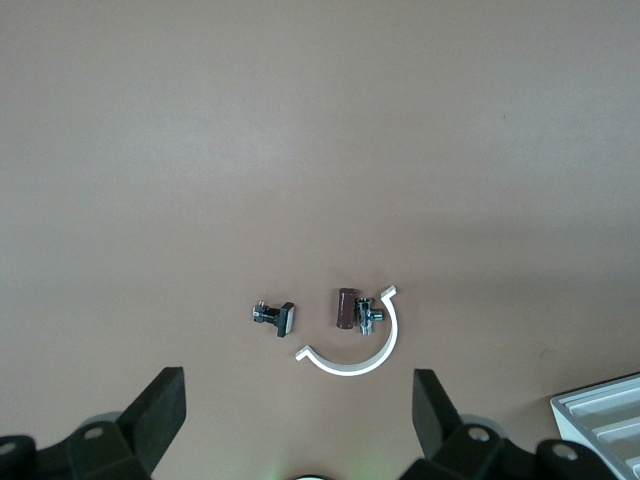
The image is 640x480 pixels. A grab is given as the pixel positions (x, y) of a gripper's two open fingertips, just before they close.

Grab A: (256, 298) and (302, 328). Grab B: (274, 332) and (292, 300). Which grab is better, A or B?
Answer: B

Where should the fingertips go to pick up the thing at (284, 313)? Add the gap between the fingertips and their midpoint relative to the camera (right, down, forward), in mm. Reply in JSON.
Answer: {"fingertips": [[274, 340], [284, 292]], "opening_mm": 86, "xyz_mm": [-73, 120, 640]}

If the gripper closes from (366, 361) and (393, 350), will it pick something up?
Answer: No

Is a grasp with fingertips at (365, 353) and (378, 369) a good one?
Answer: Yes

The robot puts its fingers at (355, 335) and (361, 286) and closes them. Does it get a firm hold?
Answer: Yes

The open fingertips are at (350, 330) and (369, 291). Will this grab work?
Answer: Yes

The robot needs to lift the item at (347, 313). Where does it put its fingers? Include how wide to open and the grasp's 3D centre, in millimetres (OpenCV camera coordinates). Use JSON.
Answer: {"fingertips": [[351, 331], [367, 290]], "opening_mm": 74, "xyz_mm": [59, 109, 631]}

